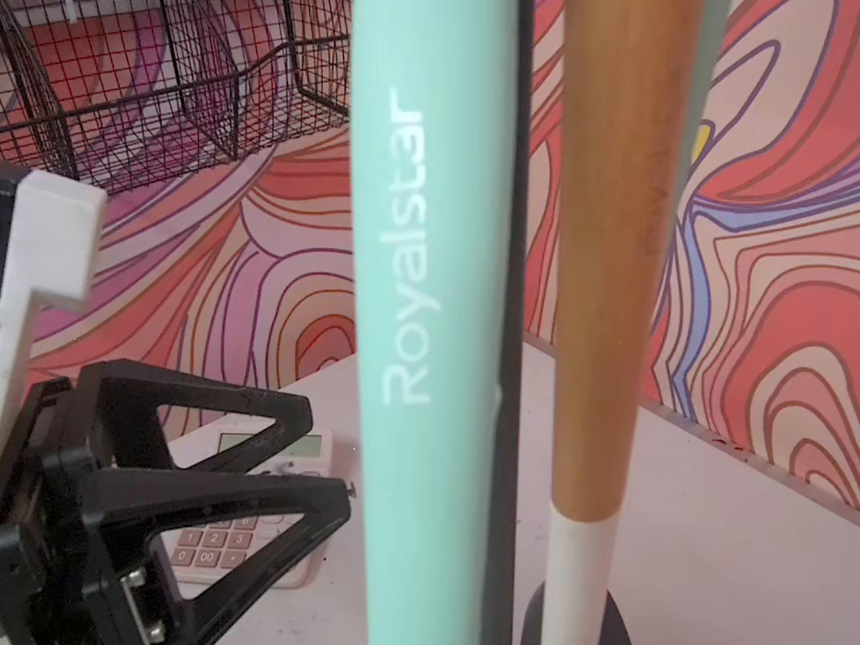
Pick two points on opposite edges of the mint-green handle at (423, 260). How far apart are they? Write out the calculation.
Physical span ≈ 1.6 cm
Edges: (354, 260), (503, 262)
Apparent span = √((503 − 354)² + (262 − 260)²) = 149 px
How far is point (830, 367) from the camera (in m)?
0.54
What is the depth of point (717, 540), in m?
0.52
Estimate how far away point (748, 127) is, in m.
0.53
